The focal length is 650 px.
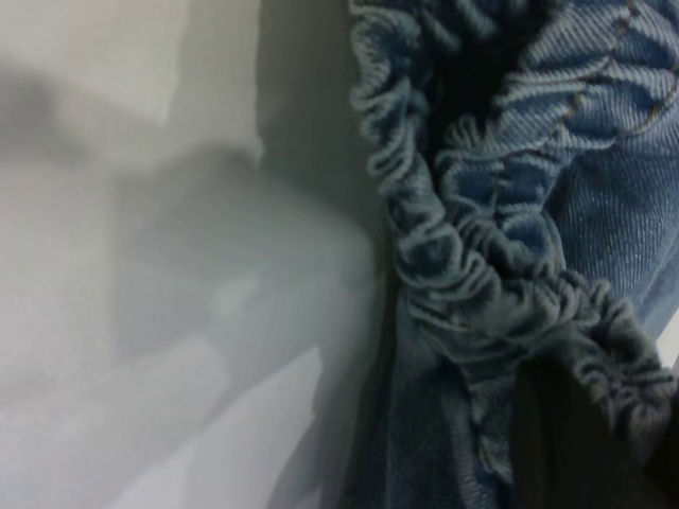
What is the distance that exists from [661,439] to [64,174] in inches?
3.76

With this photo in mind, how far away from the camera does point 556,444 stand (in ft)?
0.315

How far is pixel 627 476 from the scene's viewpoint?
8.9 centimetres

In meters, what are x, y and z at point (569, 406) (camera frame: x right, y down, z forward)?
(0.036, 0.023, 0.106)

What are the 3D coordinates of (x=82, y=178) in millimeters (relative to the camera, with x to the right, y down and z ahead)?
(-37, -12, 92)

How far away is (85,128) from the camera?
89 millimetres

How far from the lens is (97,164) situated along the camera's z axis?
0.092 meters

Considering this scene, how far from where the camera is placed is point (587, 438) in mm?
98

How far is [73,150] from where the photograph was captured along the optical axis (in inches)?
3.50

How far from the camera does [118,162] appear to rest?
0.095 metres

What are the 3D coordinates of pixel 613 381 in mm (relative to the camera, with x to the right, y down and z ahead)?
(47, 21, 116)

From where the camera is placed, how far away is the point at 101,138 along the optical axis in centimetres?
9.1

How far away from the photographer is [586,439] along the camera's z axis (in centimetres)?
9.7
